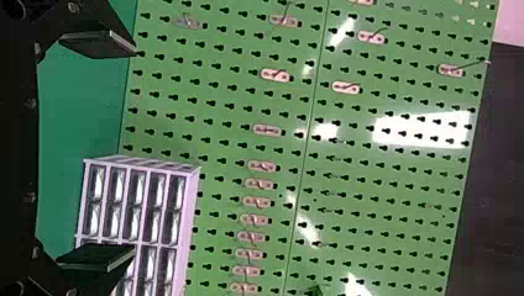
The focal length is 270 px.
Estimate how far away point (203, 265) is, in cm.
75.8
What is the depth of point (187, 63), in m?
0.702
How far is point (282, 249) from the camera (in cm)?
75.0
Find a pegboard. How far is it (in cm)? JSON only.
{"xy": [362, 163], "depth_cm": 77.1}
